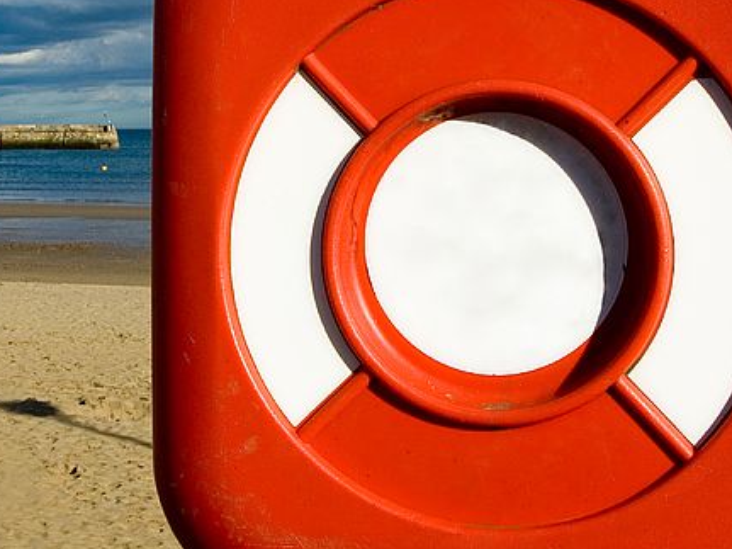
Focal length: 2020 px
How much distance separates the camera from the square lifebuoy housing? (in m) Leave out the unit. 2.11
How much distance separates the camera from the white circular center? (in m) Leave out the unit. 2.11
How much distance separates the camera from the white inner ring panel located at [707, 259]? (in m) Leave out the unit. 2.05
How much distance separates the camera from the spot at pixel [219, 272]? (in m) Leave out the unit. 2.14
How much distance separates the camera from the spot at pixel [269, 252]? (in m) Leave out the unit. 2.13
